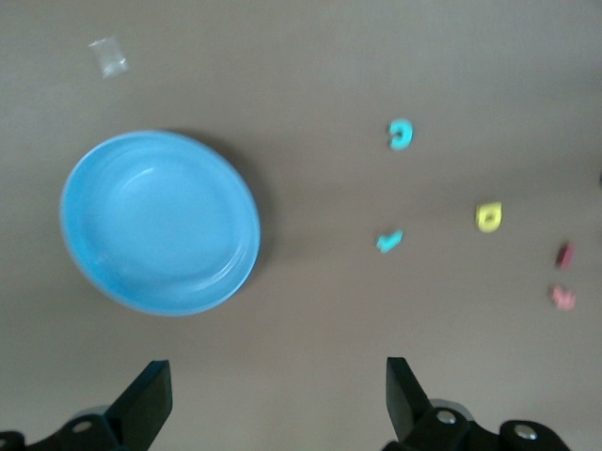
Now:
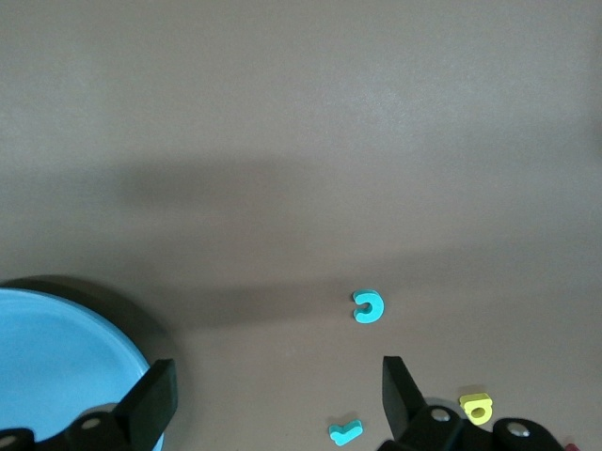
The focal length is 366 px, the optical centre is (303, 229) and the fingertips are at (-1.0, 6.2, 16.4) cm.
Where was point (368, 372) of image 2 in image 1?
[403, 190]
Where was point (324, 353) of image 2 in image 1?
[368, 177]
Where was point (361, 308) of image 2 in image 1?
[395, 136]
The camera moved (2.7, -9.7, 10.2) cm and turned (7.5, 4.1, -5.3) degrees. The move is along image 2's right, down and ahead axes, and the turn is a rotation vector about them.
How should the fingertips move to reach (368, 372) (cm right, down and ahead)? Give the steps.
Same point in image 1: (403, 190)
Lens distortion: small
Corrected for the turn = (403, 190) rotated by (-7.5, -4.1, 5.3) degrees = (376, 246)
Shift in y = 246 − 372 = -126 px
Pixels from centre = 246 − 229 = 17 px
Depth = (focal length × move down − pixels from centre × move ahead) ÷ shift = (366 × (-9.7) − 17 × 10.2) ÷ (-126) = (-3550.2 − 173.4) ÷ (-126) = -3723.6 ÷ (-126) = 29.6 cm
Right of the camera = (x − centre x) × depth ÷ focal length = (368 − 303) × 29.6 ÷ 366 = 5.3 cm
Down from the camera = (y − centre y) × depth ÷ focal length = (372 − 229) × 29.6 ÷ 366 = 11.6 cm
Offset = (right, down, depth) − fingertips = (5.3, 11.6, 29.6) − (-1.0, 6.2, 16.4) = (6.3, 5.4, 13.2) cm
Between the fingers? no
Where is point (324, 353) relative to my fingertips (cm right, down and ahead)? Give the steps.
Same point in image 1: (368, 177)
Lens distortion: small
Corrected for the turn = (368, 177) rotated by (-7.5, -4.1, 5.3) degrees = (343, 230)
Shift in y = 230 − 353 = -123 px
Pixels from centre = 230 − 229 = 1 px
Depth = (focal length × move down − pixels from centre × move ahead) ÷ shift = (366 × (-9.7) − 1 × 10.2) ÷ (-123) = (-3550.2 − 10.2) ÷ (-123) = -3560.4 ÷ (-123) = 28.9 cm
Right of the camera = (x − centre x) × depth ÷ focal length = (324 − 303) × 28.9 ÷ 366 = 1.7 cm
Down from the camera = (y − centre y) × depth ÷ focal length = (353 − 229) × 28.9 ÷ 366 = 9.8 cm
Offset = (right, down, depth) − fingertips = (1.7, 9.8, 28.9) − (-1.0, 6.2, 16.4) = (2.7, 3.6, 12.5) cm
Between the fingers? no
